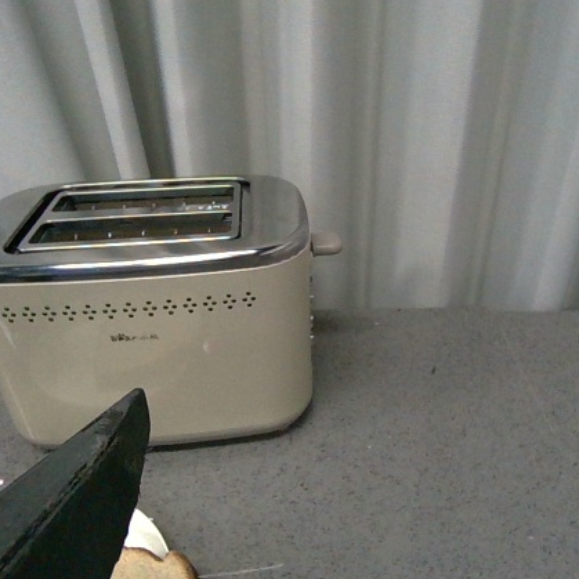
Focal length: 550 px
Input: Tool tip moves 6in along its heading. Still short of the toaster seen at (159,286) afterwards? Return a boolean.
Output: True
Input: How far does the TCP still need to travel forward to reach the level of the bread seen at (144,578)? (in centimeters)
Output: 12cm.
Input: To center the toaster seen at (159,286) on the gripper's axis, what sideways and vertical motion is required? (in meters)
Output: Left by 0.11m, down by 0.11m.
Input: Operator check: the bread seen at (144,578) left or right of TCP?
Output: Left.
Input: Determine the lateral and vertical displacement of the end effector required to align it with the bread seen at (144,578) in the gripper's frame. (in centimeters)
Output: Left by 11cm, down by 25cm.
